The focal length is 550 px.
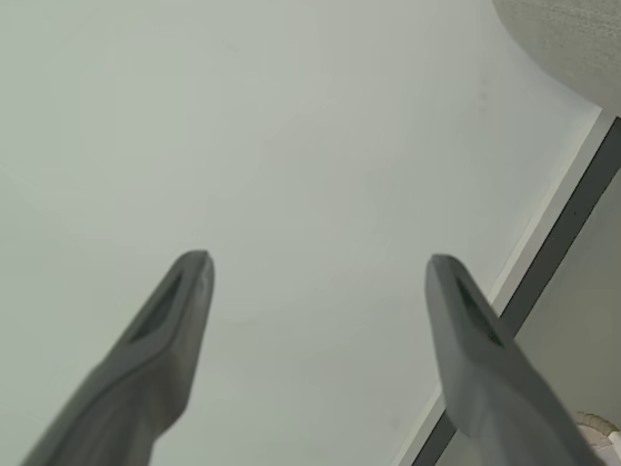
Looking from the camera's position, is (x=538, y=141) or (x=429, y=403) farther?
(x=429, y=403)

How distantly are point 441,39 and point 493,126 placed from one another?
12.2cm

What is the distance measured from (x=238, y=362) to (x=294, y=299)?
0.407 feet

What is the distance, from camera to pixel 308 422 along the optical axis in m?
0.81

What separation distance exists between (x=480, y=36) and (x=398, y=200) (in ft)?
0.67

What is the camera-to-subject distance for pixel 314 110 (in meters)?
0.58

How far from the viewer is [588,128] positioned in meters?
0.63

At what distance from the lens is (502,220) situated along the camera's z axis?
683 mm

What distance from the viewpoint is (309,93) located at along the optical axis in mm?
576

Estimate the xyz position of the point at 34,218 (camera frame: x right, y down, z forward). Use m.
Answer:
(-0.308, -0.016, 0.604)

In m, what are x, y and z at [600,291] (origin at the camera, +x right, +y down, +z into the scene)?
(0.349, 0.071, 0.641)

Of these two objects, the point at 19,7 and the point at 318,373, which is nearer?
the point at 19,7

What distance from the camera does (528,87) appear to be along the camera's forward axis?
23.73 inches

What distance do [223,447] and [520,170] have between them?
1.895 feet

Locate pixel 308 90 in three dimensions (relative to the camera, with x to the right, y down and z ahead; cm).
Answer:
(-0.4, -15.1, 57.4)

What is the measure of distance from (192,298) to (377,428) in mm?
804

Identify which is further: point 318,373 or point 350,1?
point 318,373

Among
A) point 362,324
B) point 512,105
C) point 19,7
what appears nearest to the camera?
point 19,7

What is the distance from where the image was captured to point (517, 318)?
74.7 centimetres

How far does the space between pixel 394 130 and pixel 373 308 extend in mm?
245

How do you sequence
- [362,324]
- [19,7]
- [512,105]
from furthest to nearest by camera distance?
1. [362,324]
2. [512,105]
3. [19,7]

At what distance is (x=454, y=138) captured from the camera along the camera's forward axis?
620 mm

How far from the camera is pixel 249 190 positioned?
24.41 inches
